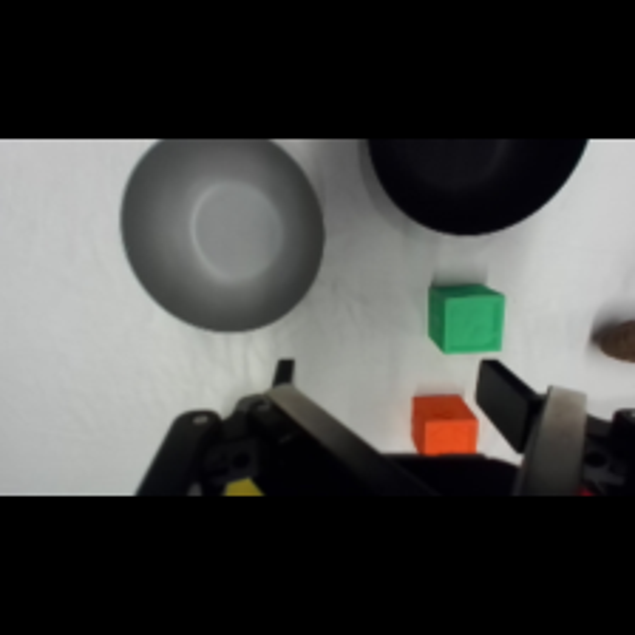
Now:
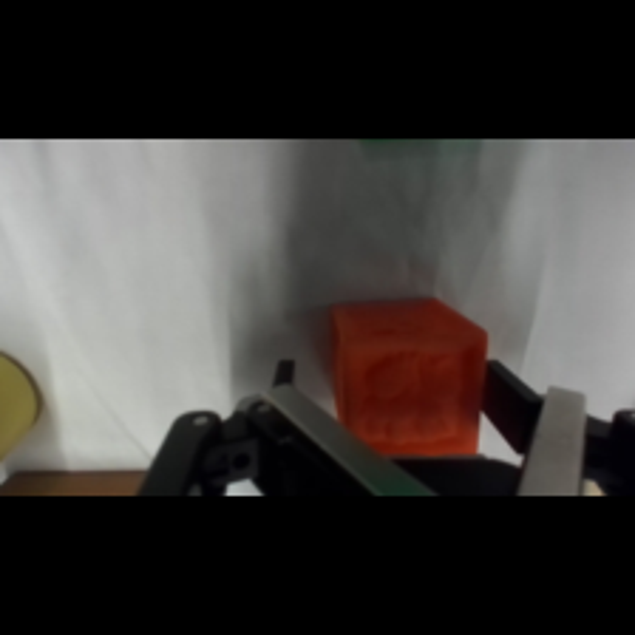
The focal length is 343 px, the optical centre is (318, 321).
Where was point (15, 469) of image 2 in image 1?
hidden
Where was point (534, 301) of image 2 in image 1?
hidden
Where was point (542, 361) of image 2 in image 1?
hidden
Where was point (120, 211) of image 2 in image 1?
[328, 359]
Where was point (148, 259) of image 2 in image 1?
[336, 376]
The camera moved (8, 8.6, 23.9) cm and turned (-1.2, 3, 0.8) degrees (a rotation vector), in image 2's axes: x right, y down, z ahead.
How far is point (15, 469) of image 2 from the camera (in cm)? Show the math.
In image 1: hidden, so can't triangulate
Estimated depth ≈ 19.3 cm
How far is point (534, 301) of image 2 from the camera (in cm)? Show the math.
In image 1: hidden, so can't triangulate
Estimated depth ≈ 17.8 cm
